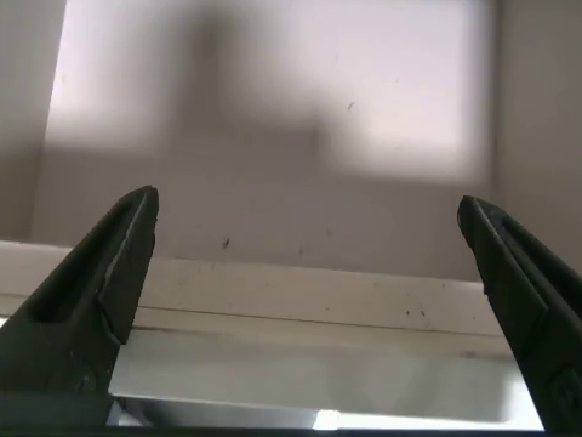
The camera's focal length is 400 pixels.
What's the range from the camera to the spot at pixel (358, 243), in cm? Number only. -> 26.9
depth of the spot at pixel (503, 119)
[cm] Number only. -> 27.2
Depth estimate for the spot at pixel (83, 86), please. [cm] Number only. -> 27.2
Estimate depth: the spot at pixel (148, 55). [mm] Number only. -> 276
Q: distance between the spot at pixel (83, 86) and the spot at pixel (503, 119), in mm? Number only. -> 291
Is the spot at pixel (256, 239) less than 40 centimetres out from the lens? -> Yes.
